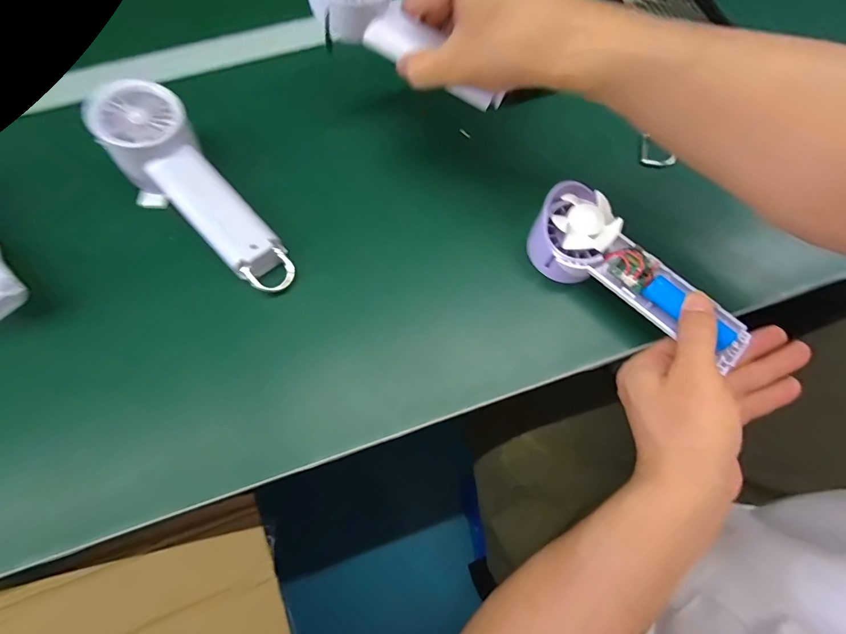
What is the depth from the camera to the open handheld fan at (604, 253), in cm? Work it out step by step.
Opposite edges: (535, 219), (750, 336)
Actual size across the line of sight ≈ 18.6 cm
Size in the image = √((750 - 535)² + (336 - 219)²) = 245 px
Focal length ≈ 410 px
Distance from the camera = focal length · actual size / size in the image = 410 · 18.6 / 245 = 31.1 cm
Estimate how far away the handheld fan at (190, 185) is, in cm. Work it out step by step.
Opposite edges: (119, 80), (273, 293)
Actual size across the line of sight ≈ 21.4 cm
Size in the image = √((273 - 119)² + (293 - 80)²) = 263 px
Distance from the camera = focal length · actual size / size in the image = 410 · 21.4 / 263 = 33.4 cm
